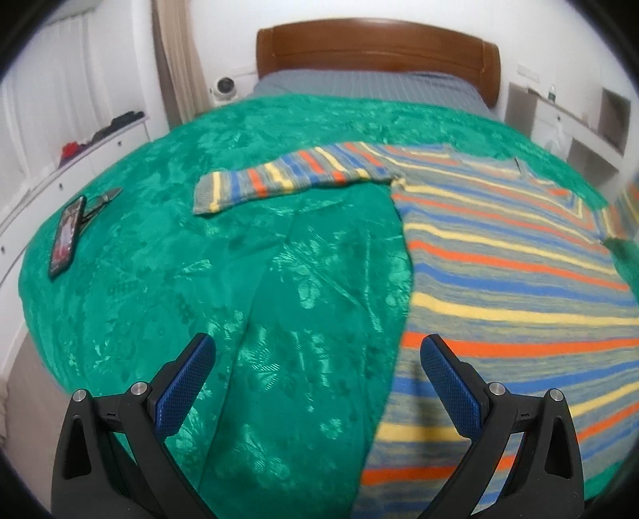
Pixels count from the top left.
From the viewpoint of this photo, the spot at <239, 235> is 22 centimeters away.
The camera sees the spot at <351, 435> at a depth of 11 centimeters.
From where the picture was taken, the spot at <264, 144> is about 40 centimeters away.
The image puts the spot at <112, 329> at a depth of 15 centimeters.
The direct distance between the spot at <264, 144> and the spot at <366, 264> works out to 34 centimeters.
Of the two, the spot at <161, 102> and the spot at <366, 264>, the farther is the spot at <161, 102>.
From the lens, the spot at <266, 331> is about 15 centimeters away.
